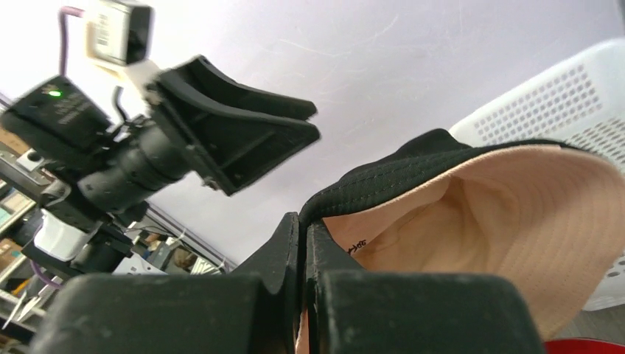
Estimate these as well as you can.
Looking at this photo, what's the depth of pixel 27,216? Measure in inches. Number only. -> 122.1
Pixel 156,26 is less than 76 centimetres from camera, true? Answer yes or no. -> Yes.
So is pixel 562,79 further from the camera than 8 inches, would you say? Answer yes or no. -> Yes.
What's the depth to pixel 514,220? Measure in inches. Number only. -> 6.2
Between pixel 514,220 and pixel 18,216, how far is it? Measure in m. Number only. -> 4.064
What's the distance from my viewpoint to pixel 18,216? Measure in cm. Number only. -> 301.4
